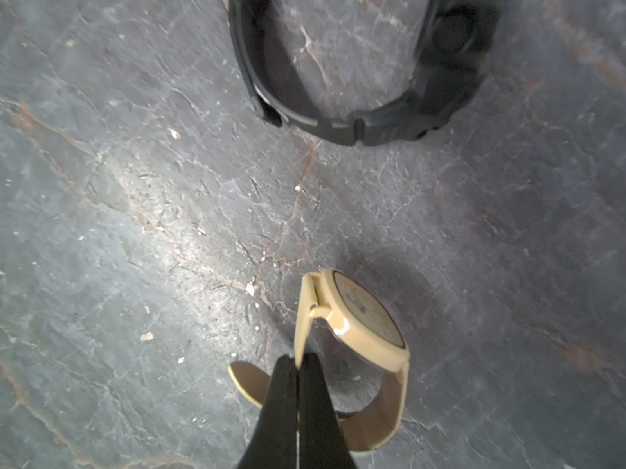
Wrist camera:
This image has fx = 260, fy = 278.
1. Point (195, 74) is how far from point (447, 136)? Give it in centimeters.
Somewhere around 10.7 cm.
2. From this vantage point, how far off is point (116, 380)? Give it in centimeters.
It's about 12.3 cm away.
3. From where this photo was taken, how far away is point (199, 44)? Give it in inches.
Approximately 4.0 in.
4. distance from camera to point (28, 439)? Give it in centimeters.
The depth is 12.5 cm.
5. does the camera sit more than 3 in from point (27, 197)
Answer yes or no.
Yes
